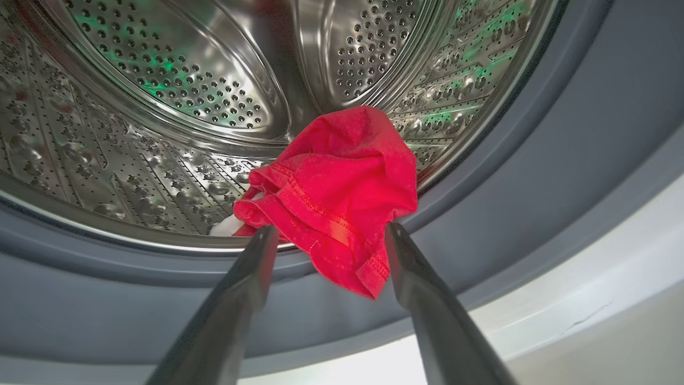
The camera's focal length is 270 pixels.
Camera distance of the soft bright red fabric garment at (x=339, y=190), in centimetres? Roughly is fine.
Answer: 16 cm
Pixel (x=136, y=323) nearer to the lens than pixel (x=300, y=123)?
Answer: yep
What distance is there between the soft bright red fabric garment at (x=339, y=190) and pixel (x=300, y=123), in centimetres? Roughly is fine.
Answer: 31 cm
